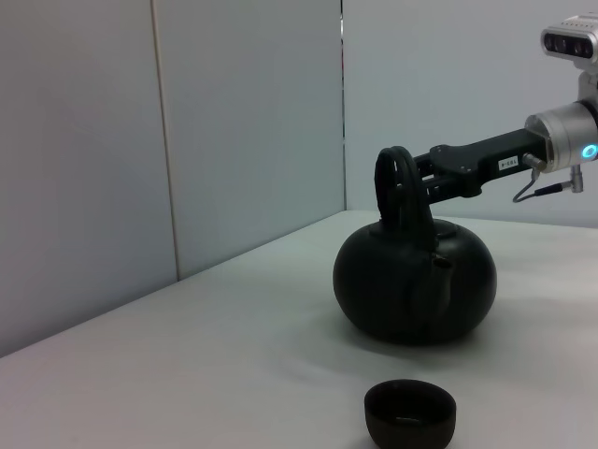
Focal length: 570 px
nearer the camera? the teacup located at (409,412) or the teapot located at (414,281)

the teacup

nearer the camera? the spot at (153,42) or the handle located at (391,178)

the handle located at (391,178)

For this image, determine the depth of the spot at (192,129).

roughly 63.7 cm

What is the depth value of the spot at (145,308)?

roughly 57.2 cm

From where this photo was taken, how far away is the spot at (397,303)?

roughly 43.6 cm

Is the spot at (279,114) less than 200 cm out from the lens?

yes

